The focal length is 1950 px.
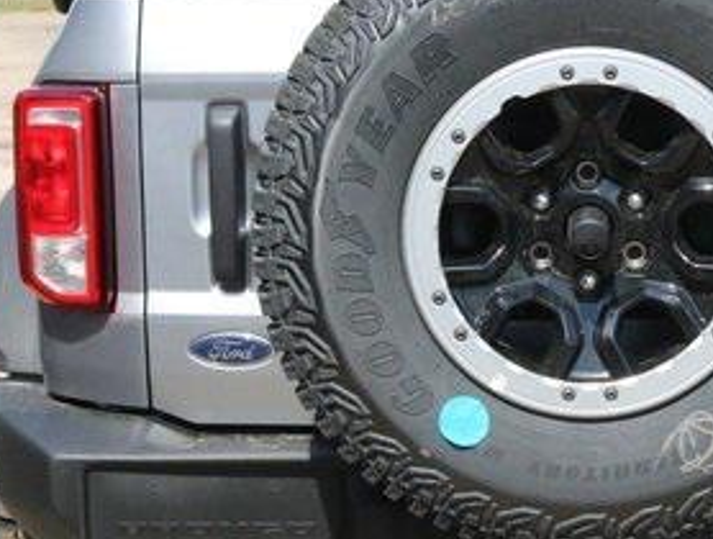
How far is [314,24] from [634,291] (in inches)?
27.8

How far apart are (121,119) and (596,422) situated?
0.96m

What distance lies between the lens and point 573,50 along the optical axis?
276 centimetres

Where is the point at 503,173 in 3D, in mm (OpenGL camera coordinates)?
(215, 140, -2841)

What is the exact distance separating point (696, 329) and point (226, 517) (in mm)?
818

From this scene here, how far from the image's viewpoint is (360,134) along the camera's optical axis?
278cm

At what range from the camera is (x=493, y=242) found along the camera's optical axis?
2.88m

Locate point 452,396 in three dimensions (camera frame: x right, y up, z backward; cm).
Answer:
(14, -18, -280)

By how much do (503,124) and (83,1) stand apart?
82 cm

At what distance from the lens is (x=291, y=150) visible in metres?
2.83

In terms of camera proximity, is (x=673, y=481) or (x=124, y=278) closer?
(x=673, y=481)

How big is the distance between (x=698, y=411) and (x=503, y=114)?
522 mm

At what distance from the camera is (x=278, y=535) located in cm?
312

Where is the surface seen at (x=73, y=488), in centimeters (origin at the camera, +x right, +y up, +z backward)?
(-45, -35, -317)

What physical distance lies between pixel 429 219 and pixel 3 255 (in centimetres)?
115

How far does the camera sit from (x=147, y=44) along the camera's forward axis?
3.18 meters

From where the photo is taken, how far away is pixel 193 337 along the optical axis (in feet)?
10.5

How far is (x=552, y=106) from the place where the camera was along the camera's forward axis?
112 inches

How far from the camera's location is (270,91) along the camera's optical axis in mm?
3124
